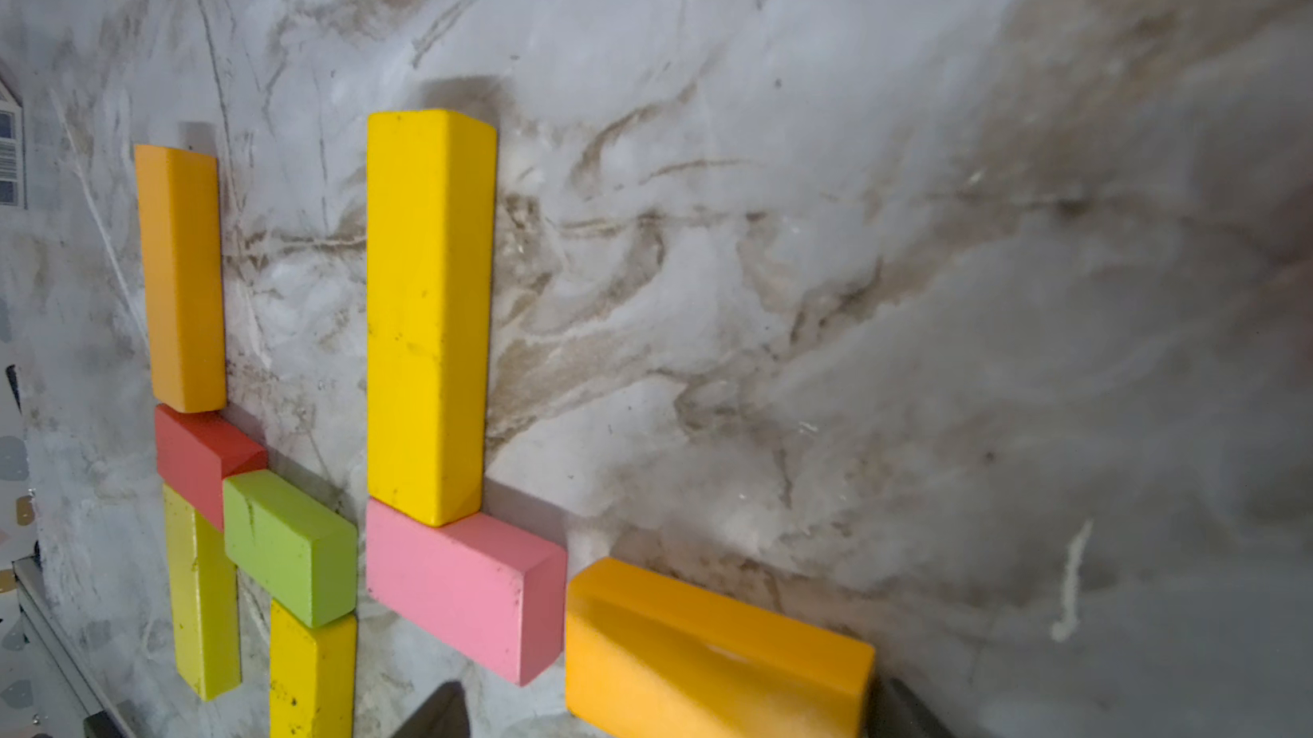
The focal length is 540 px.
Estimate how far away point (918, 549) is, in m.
0.09
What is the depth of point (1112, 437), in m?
0.08
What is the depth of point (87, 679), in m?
0.40
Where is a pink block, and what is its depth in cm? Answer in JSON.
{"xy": [472, 578], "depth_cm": 12.7}
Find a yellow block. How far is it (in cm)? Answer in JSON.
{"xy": [733, 691], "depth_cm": 9.5}
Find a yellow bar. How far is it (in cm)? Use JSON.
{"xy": [175, 175], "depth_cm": 18.7}
